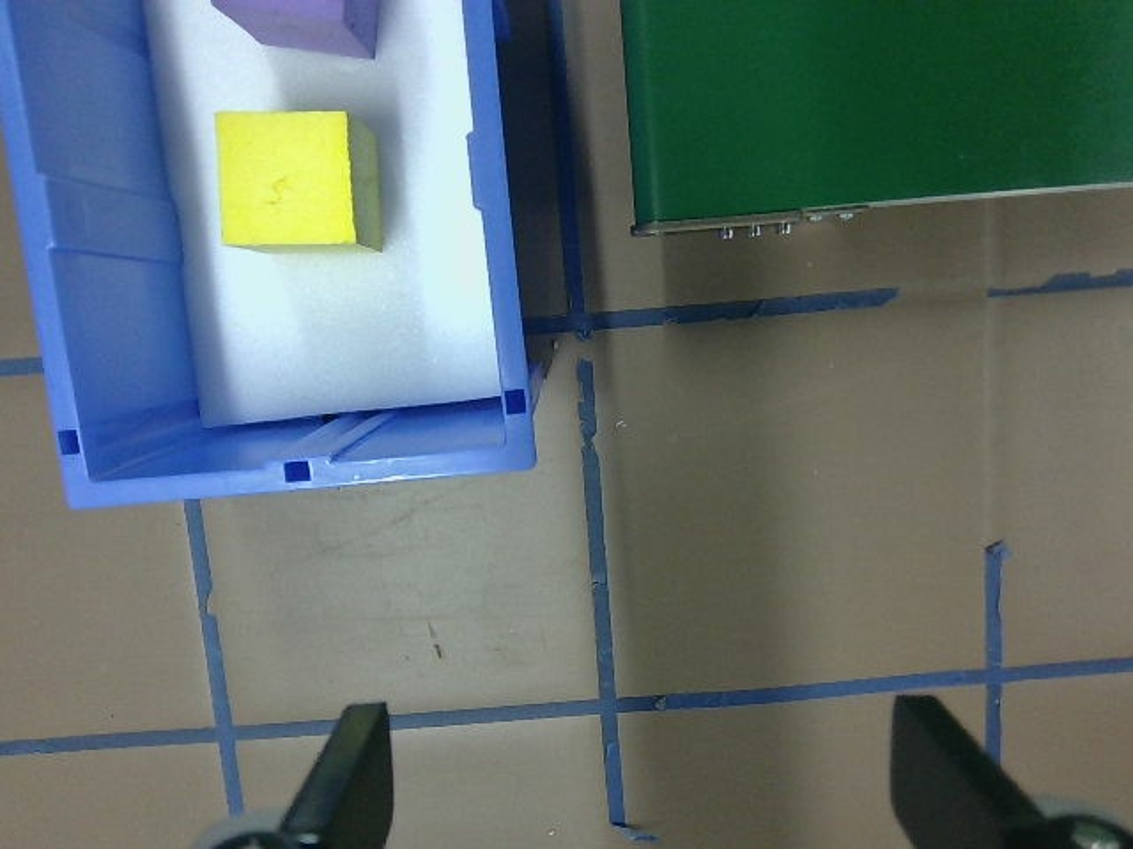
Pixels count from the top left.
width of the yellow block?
The yellow block: about 3.0 inches.
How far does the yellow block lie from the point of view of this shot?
About 14.8 inches.
